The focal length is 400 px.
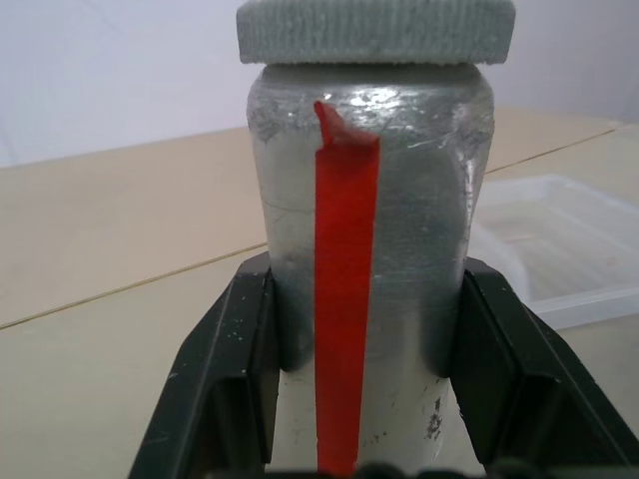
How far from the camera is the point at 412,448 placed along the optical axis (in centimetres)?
8.9

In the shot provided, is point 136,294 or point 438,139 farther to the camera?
point 136,294

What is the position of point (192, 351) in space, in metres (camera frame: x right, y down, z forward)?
(-0.021, 0.018, 0.063)

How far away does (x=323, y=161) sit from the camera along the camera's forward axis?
0.061 metres

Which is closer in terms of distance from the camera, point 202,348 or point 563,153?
point 202,348

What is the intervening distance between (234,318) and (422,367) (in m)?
0.038

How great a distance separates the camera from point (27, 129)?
487 millimetres

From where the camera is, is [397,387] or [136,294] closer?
[397,387]

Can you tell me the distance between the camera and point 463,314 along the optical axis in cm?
7.8

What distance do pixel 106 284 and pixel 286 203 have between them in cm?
21.4

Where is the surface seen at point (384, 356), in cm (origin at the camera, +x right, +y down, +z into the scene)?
(1.2, 2.2, 7.3)

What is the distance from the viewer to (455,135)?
6.1cm

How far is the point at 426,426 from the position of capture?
3.46 inches

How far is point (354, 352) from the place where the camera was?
0.236 ft

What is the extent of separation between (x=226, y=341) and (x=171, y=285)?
19.8 cm

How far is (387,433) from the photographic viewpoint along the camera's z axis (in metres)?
0.083

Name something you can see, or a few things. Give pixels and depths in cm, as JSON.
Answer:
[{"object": "jar", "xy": [368, 248], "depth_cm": 6.4}]
